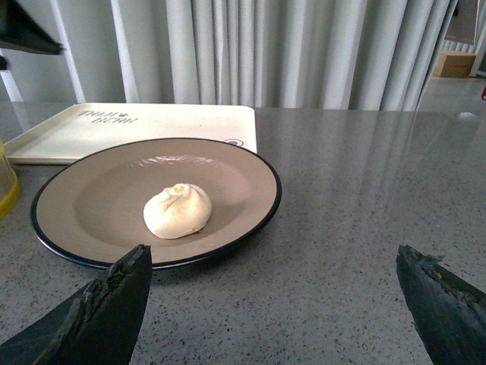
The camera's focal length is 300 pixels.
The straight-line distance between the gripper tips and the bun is 6.2 in.
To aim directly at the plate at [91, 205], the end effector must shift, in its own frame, down.
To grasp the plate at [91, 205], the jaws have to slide left.
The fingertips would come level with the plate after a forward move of 6.5 in.
